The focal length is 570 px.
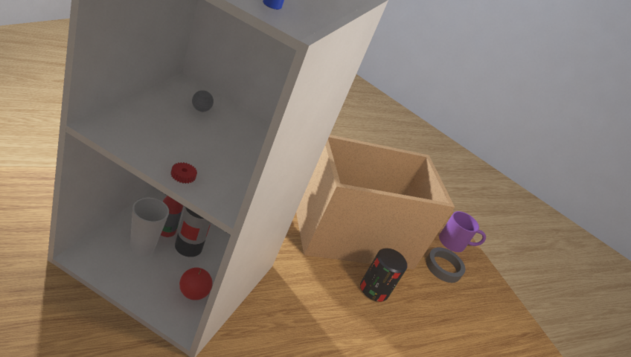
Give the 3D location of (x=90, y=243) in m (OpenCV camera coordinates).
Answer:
(-0.455, 0.132, 1.143)

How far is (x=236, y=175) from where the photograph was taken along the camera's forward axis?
95.5 centimetres

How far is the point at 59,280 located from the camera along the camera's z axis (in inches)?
42.09

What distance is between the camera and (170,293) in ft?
3.663

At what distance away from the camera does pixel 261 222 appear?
943mm

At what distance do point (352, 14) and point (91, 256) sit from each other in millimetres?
704

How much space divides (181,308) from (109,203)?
270 mm

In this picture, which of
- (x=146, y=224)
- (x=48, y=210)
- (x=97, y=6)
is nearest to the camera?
(x=97, y=6)

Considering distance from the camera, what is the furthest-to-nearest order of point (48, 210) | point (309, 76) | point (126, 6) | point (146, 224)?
point (48, 210)
point (146, 224)
point (126, 6)
point (309, 76)

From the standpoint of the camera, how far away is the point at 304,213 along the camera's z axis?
1.395 meters

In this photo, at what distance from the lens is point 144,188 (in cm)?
128.5

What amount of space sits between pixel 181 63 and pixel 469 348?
0.892m

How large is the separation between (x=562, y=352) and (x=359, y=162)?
1.772m

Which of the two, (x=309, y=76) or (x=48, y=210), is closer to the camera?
(x=309, y=76)

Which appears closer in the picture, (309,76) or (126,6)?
(309,76)

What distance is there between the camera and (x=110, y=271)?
3.633 feet

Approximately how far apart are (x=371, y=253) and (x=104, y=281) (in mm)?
618

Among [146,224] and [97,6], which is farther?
[146,224]

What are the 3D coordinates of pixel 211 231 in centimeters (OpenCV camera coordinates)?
(-23.6, 12.1, 128.5)

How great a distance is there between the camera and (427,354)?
4.066 ft

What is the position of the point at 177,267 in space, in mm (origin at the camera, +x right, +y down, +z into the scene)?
(-286, 184, 1173)

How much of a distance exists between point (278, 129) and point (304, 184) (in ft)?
1.250

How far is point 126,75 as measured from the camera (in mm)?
982
